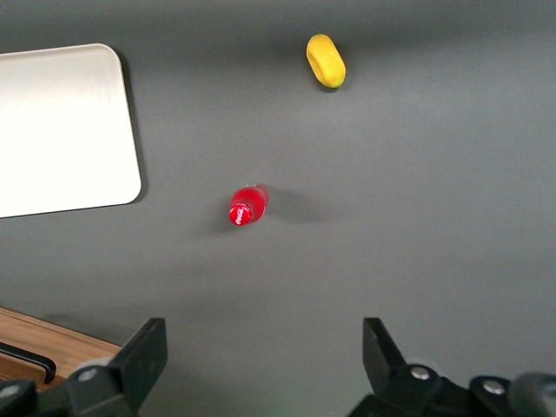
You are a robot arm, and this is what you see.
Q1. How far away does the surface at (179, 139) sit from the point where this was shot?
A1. Approximately 59.0 cm

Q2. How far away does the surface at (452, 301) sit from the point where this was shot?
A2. Approximately 64.0 cm

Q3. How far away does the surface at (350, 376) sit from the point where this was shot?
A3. Approximately 65.7 cm

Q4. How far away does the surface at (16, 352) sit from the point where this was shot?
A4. Approximately 52.4 cm

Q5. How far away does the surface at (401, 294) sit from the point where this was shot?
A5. Approximately 63.7 cm

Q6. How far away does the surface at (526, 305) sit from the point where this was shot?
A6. Approximately 64.5 cm

